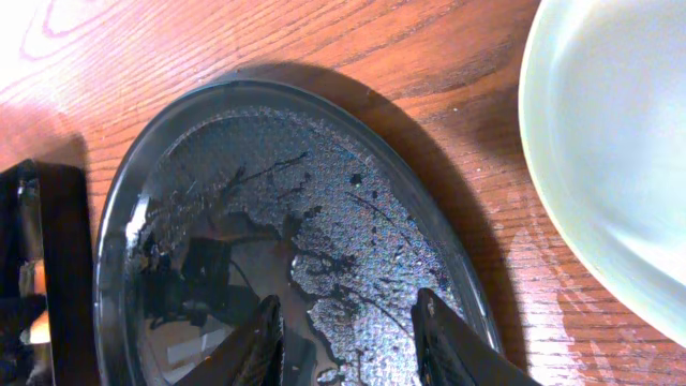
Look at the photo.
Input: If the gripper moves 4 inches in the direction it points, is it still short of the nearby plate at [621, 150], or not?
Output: no
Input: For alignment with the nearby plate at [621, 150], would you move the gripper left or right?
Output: right
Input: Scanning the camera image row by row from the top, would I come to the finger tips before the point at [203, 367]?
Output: yes
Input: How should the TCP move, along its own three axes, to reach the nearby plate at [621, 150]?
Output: 4.3 inches to the right, 1.2 inches up, 2.2 inches forward
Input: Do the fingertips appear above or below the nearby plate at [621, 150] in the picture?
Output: below
